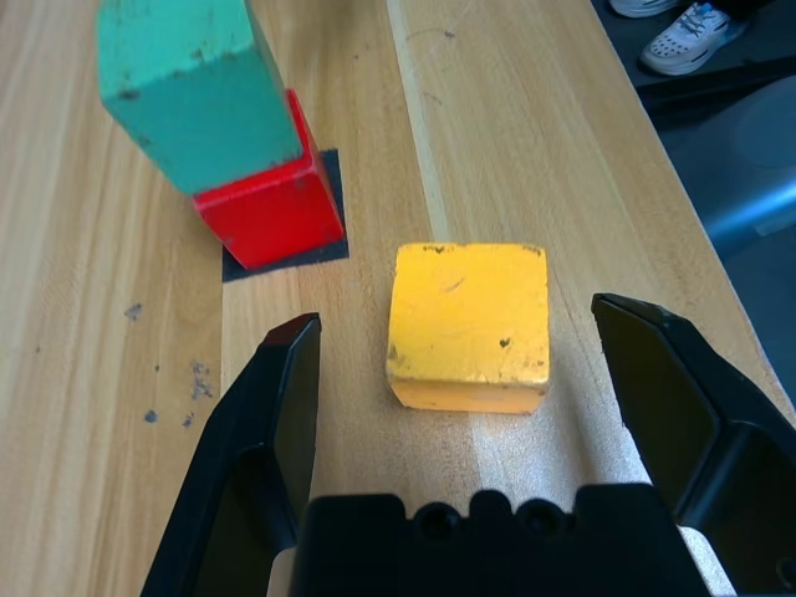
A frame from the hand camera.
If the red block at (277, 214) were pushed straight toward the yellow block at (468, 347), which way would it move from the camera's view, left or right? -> Right
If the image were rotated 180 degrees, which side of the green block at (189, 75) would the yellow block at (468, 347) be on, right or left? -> Left
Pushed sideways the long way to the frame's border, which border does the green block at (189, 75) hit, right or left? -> Right
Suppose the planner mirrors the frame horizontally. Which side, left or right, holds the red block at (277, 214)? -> Right
